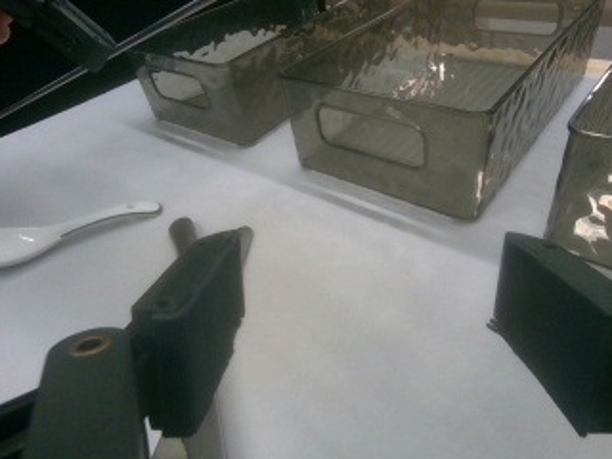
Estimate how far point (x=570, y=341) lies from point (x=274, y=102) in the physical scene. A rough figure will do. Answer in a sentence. The vector from point (x=274, y=102) to point (x=570, y=341) has a length of 34 cm.
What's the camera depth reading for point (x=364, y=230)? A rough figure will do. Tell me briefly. The camera depth at point (x=364, y=230) is 27 cm.
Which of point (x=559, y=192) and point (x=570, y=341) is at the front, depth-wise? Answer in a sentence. Of point (x=559, y=192) and point (x=570, y=341), the lower depth value goes to point (x=570, y=341).
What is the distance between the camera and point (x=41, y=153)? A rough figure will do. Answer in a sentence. The estimated depth of point (x=41, y=153) from the camera is 44 cm.
